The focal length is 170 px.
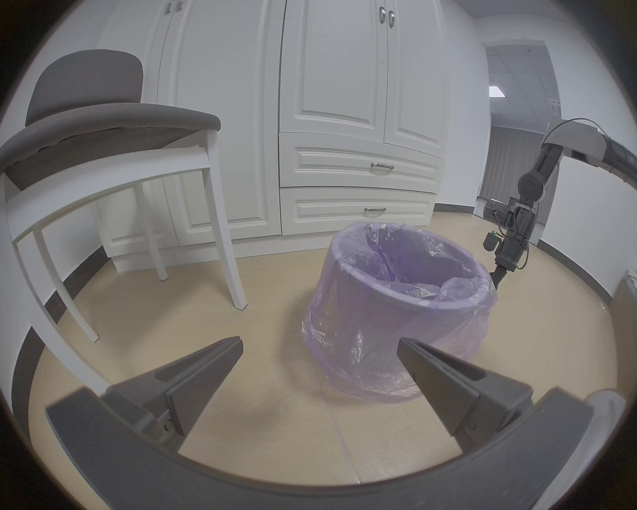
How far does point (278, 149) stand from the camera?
0.503 meters

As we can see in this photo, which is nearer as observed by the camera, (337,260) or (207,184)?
(337,260)

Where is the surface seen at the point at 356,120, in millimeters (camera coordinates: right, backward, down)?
(140, -511, -484)

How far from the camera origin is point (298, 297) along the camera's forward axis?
0.485 m

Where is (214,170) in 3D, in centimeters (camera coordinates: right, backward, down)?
(-19.0, -27.0, -15.8)

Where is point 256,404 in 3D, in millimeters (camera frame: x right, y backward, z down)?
(-107, -232, 260)

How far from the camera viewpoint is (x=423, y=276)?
28.7cm

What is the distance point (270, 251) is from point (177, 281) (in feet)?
1.215

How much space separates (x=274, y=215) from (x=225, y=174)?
220 mm

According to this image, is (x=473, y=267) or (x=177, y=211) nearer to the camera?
(x=473, y=267)

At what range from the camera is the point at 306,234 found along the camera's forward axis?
693mm

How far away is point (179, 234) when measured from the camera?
0.530 meters

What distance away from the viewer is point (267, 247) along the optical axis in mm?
676

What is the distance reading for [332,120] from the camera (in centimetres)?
49.4

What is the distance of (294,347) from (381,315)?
0.259 m

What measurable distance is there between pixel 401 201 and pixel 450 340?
725 millimetres

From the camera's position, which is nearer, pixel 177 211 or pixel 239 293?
pixel 239 293

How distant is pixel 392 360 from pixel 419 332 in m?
0.041

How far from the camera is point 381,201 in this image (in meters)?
0.703

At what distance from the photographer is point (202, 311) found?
40.7cm

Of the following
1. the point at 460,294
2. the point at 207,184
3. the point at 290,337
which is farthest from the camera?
the point at 290,337

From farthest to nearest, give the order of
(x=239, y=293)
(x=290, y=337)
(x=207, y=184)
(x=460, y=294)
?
(x=239, y=293) > (x=290, y=337) > (x=207, y=184) > (x=460, y=294)

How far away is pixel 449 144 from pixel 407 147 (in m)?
1.268
